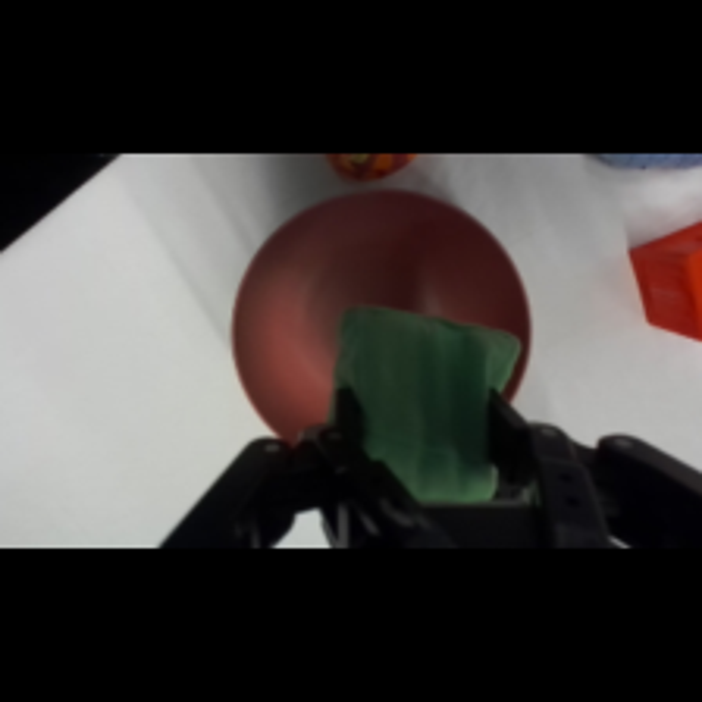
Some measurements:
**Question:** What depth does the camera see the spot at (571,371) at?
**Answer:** about 280 millimetres

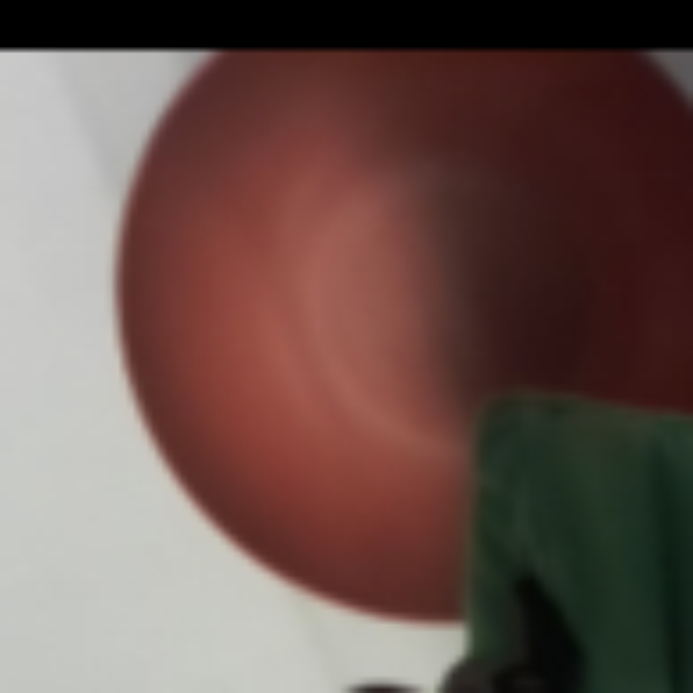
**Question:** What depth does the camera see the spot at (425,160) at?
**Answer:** about 293 millimetres

